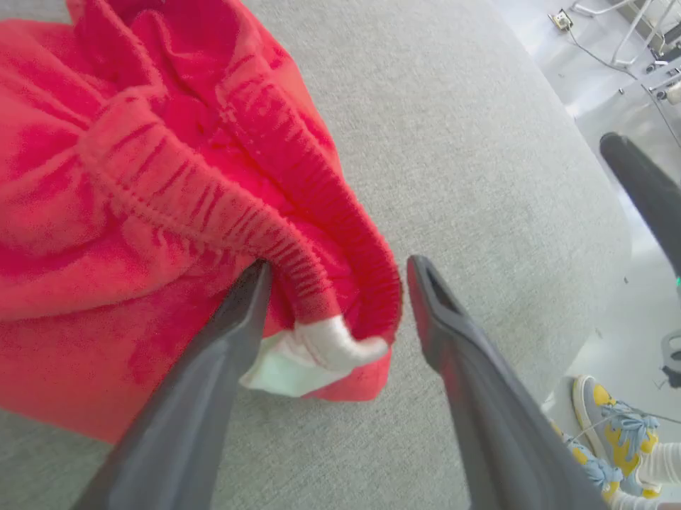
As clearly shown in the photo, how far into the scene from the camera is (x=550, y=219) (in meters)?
0.32

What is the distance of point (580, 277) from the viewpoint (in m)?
0.32

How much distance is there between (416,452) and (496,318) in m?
0.11

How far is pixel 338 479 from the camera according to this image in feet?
0.50

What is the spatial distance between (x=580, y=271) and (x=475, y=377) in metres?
0.32

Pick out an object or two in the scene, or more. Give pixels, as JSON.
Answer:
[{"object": "yellow shoe", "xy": [613, 426]}, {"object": "elastic waistband", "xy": [307, 283]}]

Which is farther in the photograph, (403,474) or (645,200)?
(403,474)

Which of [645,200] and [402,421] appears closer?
[645,200]

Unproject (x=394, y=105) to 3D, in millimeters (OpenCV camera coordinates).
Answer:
(38, -107, 243)

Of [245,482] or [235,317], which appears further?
[245,482]

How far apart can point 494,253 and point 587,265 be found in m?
0.14

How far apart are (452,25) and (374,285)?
34.4 cm

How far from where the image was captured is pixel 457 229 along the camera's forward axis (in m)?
0.24

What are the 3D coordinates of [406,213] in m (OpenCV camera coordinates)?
(0.041, -0.027, 0.219)

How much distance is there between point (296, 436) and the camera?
147 mm

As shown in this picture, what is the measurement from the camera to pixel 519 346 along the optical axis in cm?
24.8

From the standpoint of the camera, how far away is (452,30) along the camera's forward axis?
13.22 inches

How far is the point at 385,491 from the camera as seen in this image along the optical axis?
0.17 meters
